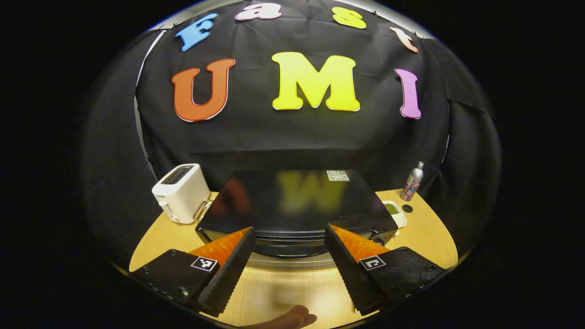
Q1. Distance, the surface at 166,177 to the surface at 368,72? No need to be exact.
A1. 829 millimeters

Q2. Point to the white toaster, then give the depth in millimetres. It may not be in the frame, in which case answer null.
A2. 179,193, 309 millimeters

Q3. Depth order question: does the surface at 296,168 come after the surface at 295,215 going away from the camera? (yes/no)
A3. yes

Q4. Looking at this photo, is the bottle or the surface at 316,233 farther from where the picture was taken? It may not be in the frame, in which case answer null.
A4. the bottle

